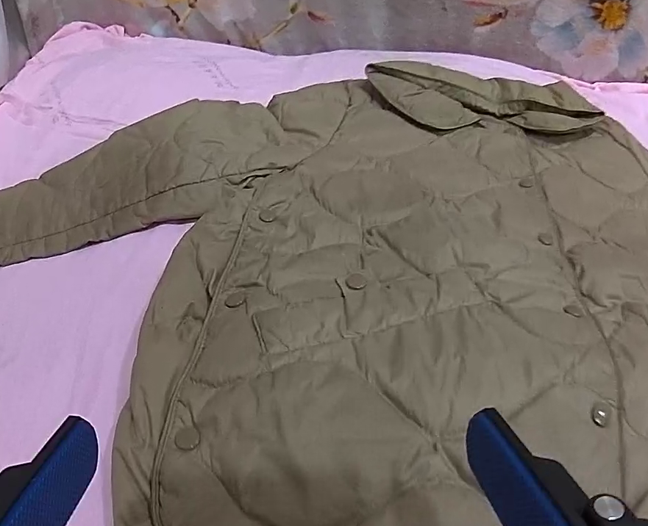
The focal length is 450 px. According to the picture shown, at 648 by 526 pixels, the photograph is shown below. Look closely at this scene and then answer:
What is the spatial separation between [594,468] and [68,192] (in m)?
0.49

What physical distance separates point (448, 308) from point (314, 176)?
0.19 metres

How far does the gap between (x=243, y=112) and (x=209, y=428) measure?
0.36 m

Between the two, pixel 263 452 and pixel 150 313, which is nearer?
pixel 263 452

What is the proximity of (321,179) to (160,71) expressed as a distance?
32.9 centimetres

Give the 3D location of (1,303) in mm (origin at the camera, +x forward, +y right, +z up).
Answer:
(307, -268, -32)

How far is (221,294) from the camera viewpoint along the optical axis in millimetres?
281

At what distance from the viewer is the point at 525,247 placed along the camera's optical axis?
1.031 ft

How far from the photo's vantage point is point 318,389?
8.57 inches

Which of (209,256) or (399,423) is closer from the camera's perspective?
(399,423)

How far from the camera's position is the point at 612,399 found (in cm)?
20.1

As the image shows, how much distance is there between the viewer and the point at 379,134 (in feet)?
1.47

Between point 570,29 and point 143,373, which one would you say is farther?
point 570,29

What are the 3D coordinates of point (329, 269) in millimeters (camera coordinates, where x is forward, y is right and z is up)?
(295, 4, -4)

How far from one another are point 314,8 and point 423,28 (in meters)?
0.16

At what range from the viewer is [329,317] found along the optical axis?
0.845 feet

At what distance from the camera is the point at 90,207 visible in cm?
38.3

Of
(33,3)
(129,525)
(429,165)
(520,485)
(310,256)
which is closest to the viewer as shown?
(520,485)

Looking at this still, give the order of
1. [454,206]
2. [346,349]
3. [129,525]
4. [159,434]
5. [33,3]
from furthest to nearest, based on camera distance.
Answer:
1. [33,3]
2. [454,206]
3. [346,349]
4. [159,434]
5. [129,525]

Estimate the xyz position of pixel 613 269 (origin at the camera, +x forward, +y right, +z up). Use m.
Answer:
(0.298, 0.224, -0.003)

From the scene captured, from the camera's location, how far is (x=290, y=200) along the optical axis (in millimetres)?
362

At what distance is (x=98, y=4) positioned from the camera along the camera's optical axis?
609 mm

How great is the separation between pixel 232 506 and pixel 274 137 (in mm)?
353
